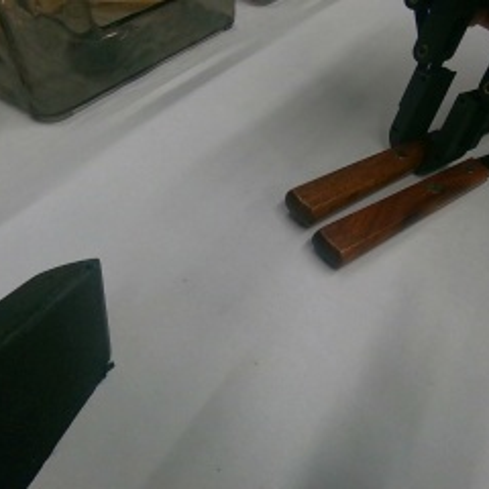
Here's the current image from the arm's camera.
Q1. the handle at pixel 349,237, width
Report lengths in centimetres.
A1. 1.4 centimetres.

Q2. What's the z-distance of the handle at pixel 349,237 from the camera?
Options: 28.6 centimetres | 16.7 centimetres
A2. 16.7 centimetres

